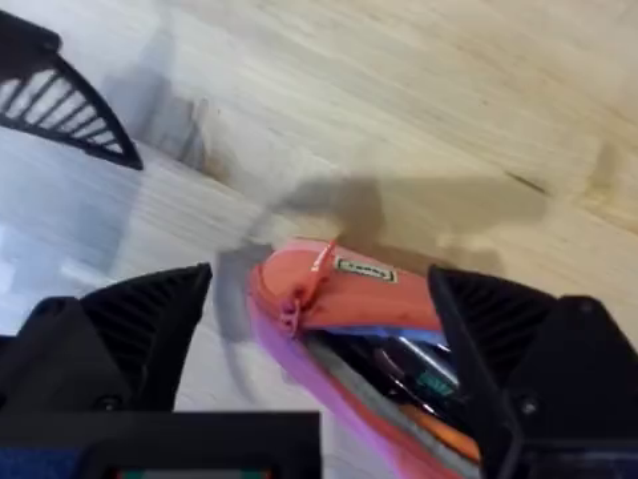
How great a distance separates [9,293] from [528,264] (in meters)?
0.350

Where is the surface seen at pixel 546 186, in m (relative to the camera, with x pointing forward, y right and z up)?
(0.316, 0.148, 0.034)

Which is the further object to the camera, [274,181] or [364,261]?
[274,181]

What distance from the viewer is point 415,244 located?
32.1cm

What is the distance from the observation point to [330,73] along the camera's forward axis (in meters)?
0.320

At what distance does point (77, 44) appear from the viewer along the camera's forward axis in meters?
0.327

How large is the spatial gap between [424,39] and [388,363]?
20.8cm

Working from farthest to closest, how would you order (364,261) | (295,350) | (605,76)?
(605,76)
(364,261)
(295,350)

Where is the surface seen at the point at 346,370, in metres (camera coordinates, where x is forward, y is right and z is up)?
(0.240, 0.013, -0.064)

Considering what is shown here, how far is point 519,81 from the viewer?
0.315 m

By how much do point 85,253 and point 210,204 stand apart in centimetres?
9.3

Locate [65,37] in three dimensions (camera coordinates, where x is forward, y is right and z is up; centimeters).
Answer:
(32.7, -17.2, 13.7)

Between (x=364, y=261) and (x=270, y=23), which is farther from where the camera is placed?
(x=270, y=23)

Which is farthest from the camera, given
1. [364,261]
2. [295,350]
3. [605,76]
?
[605,76]

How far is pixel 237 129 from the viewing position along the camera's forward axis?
32.4cm

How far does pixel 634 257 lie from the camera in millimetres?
316

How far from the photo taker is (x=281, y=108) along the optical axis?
0.322 metres

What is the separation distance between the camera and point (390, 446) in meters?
0.246

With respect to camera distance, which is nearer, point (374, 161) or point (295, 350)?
point (295, 350)

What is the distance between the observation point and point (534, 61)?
1.031ft

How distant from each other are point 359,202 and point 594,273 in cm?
15.9

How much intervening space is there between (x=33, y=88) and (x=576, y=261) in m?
0.316

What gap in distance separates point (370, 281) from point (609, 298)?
173 millimetres
